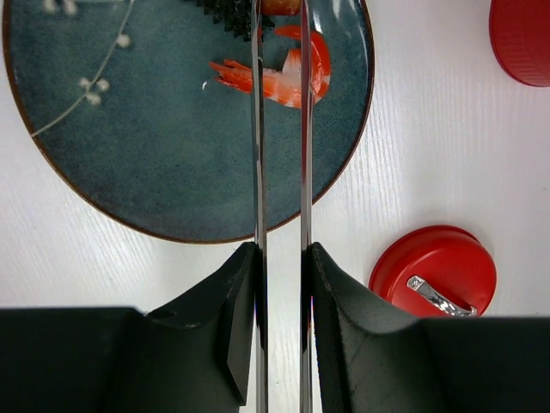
From where this photo was taken, how far away is pixel (267, 160)? Round it.
It's roughly 0.24 meters from the lens.
How long would a straight line from pixel (496, 267) to pixel (149, 274) be? Round it.
Around 0.31 meters.
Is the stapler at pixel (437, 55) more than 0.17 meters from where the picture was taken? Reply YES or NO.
I can't tell, because I don't see any stapler.
